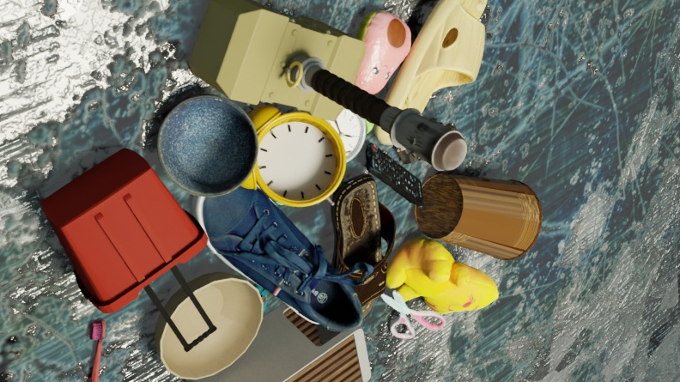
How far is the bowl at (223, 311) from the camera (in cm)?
103.0
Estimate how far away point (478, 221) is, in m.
1.172
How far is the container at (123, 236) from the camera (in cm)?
87.6
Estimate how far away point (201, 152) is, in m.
0.873
